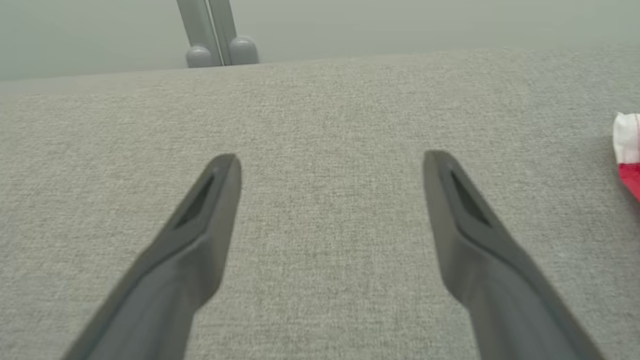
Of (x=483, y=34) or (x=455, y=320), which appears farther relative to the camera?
(x=483, y=34)

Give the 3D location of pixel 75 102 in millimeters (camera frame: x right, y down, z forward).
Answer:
(-183, -58, 334)

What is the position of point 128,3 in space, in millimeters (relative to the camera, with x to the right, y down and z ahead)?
(-271, -249, 620)

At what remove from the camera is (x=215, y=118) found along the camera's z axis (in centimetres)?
29.3

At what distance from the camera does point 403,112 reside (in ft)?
0.93

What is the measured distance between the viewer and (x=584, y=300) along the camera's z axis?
0.599 feet

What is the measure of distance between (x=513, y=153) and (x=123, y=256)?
0.661 ft

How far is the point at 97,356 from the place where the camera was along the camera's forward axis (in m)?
0.06

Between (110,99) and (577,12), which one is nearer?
(110,99)

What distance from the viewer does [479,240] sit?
82mm

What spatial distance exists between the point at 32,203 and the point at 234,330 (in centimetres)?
14.2

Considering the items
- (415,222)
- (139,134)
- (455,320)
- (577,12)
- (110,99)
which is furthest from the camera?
(577,12)

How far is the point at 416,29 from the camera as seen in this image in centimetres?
65.0

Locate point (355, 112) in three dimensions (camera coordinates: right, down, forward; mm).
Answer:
(22, -42, 286)

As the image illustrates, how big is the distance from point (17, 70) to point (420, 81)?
26.38 inches

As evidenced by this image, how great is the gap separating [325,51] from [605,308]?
56.4 centimetres

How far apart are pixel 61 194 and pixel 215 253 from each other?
0.660 ft

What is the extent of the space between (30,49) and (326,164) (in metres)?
0.64

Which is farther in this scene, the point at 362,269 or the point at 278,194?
the point at 278,194

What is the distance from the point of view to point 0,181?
26.1cm

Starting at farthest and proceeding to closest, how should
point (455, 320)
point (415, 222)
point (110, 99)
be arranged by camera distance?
point (110, 99)
point (415, 222)
point (455, 320)

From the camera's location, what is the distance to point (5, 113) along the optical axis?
32.8 cm

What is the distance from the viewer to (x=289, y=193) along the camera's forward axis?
23.4 cm
